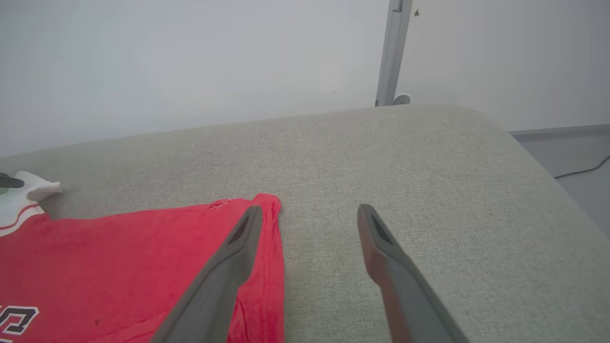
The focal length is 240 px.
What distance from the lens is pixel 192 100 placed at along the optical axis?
1.769 feet

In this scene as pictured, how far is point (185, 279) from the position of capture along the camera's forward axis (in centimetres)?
20.1

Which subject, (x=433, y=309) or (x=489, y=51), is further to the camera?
(x=489, y=51)

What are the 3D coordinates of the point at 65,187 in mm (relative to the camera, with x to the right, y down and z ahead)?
(-329, 25, 307)

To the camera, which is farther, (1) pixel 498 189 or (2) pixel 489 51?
(2) pixel 489 51

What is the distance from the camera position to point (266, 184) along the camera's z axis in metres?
0.280

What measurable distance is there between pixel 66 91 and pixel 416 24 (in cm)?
79.9

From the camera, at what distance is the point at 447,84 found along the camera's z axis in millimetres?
643

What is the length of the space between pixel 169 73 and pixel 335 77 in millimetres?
365

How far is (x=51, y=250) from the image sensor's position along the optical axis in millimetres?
228

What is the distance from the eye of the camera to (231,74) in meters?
0.509

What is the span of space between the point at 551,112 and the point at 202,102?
43.00 inches

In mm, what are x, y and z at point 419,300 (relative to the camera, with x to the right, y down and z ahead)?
(32, 37, 65)

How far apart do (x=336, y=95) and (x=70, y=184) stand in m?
0.523

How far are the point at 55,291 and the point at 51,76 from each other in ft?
1.652

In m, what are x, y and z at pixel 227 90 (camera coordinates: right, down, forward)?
(-0.176, -0.183, 0.533)

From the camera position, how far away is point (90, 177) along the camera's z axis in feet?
1.038

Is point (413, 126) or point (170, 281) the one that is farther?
point (413, 126)

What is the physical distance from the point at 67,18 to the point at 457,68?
2.858 feet

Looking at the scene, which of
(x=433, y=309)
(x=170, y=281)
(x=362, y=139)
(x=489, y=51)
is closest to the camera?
(x=433, y=309)

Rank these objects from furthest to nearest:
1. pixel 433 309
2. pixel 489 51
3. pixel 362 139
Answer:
pixel 489 51, pixel 362 139, pixel 433 309

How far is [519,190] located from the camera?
0.850ft

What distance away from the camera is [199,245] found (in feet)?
0.732
